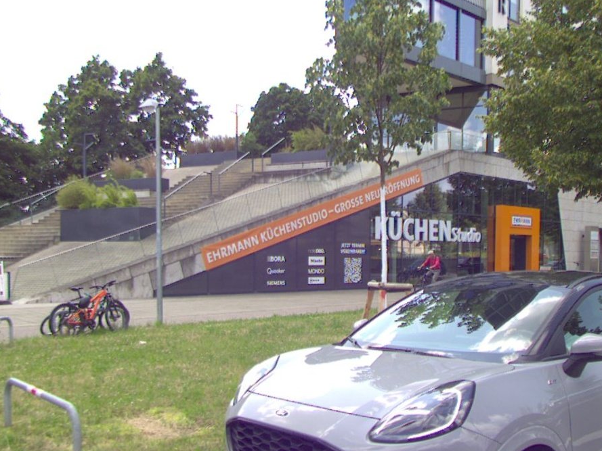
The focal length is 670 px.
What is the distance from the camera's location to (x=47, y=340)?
36.2 feet

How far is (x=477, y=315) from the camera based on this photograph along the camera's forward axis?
5333 mm

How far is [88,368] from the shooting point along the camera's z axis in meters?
8.54

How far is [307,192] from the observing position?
2823cm

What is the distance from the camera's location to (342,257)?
27324 millimetres

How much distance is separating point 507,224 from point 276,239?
48.6 feet

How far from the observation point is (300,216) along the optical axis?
85.1 feet

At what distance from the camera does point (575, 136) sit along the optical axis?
1490 centimetres

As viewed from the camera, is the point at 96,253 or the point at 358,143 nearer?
the point at 358,143

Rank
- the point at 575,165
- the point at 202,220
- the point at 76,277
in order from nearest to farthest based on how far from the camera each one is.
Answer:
the point at 575,165
the point at 76,277
the point at 202,220

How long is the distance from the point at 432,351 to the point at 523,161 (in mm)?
13838

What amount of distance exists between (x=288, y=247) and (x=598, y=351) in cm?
2210

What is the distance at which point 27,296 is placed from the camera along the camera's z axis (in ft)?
65.7

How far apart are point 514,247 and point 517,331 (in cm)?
3462

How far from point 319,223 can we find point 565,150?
493 inches

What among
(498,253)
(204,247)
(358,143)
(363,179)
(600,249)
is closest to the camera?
(358,143)

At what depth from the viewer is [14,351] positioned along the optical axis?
10.0m

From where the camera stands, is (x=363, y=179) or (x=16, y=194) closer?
(x=363, y=179)

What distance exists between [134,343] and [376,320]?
6966 millimetres

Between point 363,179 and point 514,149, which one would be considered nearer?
point 514,149

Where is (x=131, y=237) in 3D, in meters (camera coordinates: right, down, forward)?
(-6.20, 0.45, 24.57)

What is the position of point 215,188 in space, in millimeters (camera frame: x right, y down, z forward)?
(-3885, -1612, 30770)

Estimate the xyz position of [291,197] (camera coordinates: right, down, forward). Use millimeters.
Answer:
(-396, -1061, 27600)
